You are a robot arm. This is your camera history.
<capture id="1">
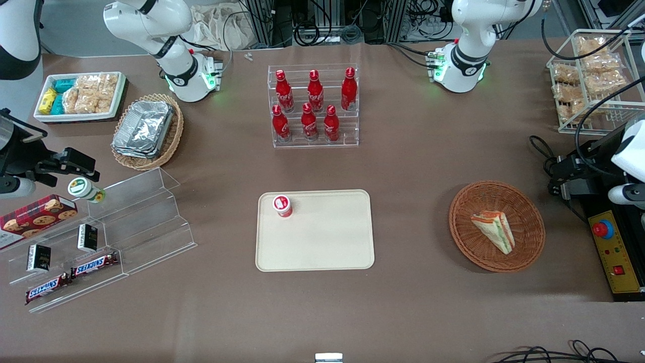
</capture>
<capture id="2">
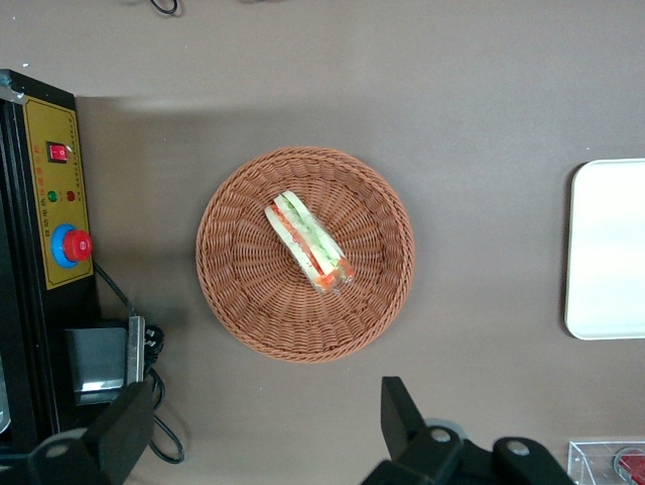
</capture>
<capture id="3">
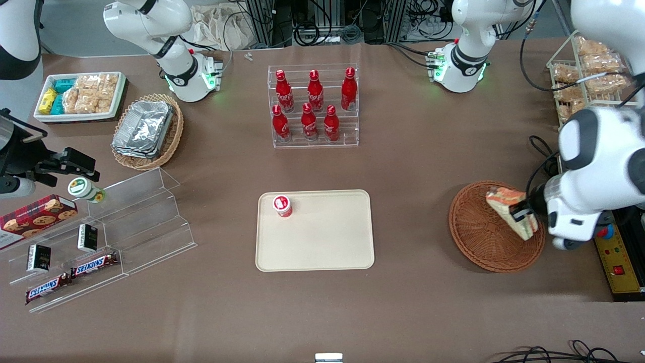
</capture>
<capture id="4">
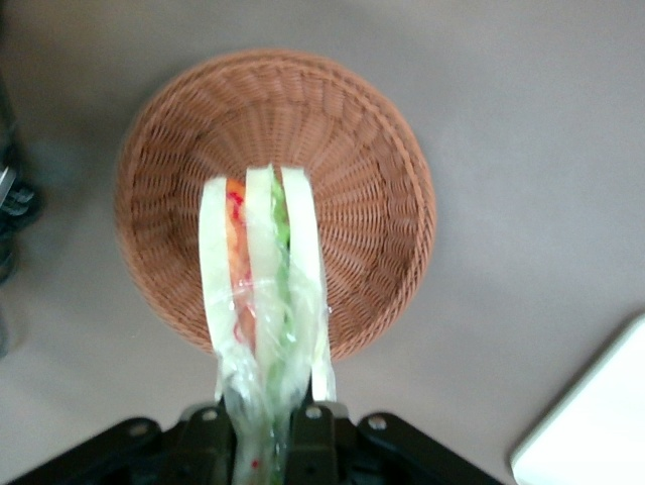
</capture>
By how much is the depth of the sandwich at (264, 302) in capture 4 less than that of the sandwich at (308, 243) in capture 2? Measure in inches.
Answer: 12.9 inches
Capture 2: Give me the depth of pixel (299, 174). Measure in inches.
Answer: 21.4 inches
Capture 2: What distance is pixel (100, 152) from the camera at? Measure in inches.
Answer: 22.1 inches
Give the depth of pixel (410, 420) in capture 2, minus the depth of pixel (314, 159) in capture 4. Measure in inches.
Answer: -10.2 inches
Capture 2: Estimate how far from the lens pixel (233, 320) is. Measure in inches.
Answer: 21.5 inches
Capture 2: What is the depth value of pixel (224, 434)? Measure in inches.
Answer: 24.6 inches
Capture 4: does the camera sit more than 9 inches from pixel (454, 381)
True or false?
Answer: true
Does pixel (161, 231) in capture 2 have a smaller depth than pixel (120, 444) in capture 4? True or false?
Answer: false
